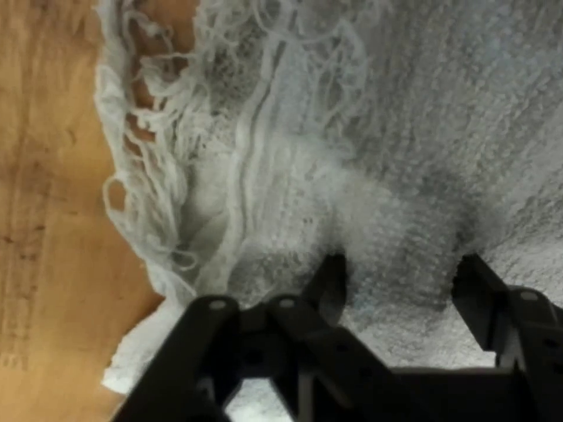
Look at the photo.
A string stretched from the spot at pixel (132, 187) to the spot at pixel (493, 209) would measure 4.8 in.
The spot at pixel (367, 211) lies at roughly 5.8 in from the camera.
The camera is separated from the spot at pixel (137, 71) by 5.1 in.
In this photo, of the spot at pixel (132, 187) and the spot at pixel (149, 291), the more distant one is the spot at pixel (149, 291).
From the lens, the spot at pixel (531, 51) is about 5.0 in away.
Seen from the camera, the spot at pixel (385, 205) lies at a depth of 5.7 in.
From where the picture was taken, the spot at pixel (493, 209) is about 5.7 in away.
